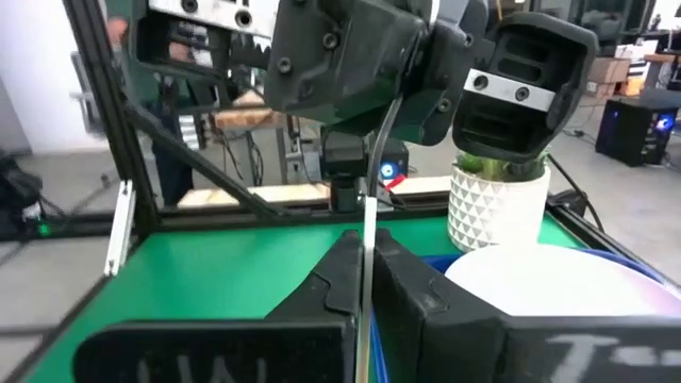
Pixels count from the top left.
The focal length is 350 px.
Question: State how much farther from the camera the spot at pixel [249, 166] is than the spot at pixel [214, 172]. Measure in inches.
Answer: It's 47.6 inches farther away.

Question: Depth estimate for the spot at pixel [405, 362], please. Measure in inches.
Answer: Depth: 2.6 inches.

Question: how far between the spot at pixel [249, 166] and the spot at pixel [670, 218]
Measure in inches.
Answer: The distance is about 97.8 inches.

